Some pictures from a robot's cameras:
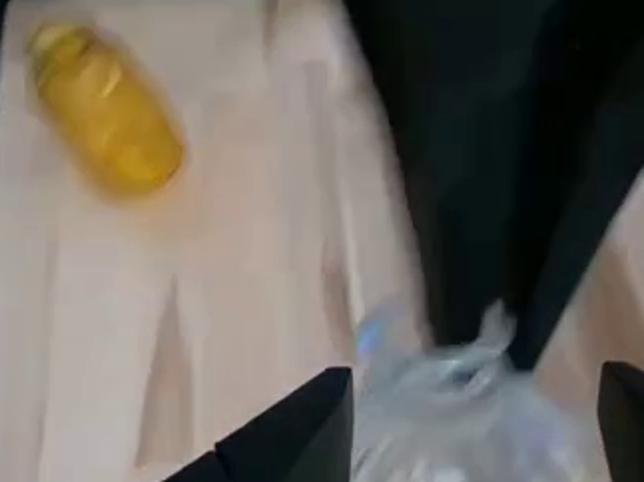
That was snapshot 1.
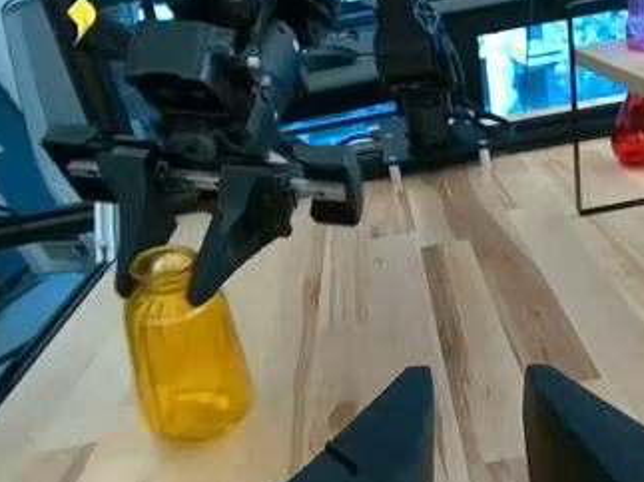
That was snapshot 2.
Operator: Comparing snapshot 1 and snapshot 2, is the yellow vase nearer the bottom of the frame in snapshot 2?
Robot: yes
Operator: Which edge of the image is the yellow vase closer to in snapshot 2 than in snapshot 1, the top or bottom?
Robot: bottom
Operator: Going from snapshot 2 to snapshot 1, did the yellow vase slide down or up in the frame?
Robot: up
